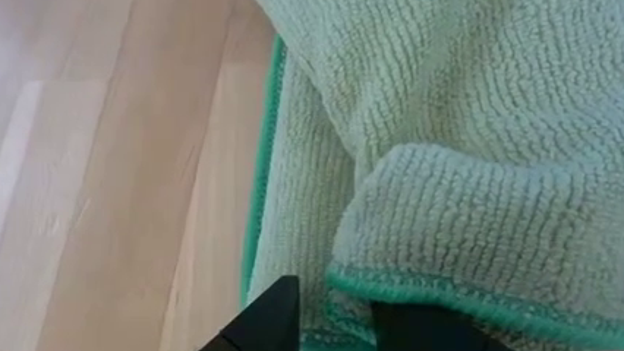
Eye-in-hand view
With respect to the gripper, is the green towel at 465,125 located on the left or on the right? Hmm, right.
Say the depth of the green towel at 465,125. It's about 10.1 cm away.
how far is the green towel at 465,125 off the gripper line vertically in the hand cam A correction of 4.0 cm up.
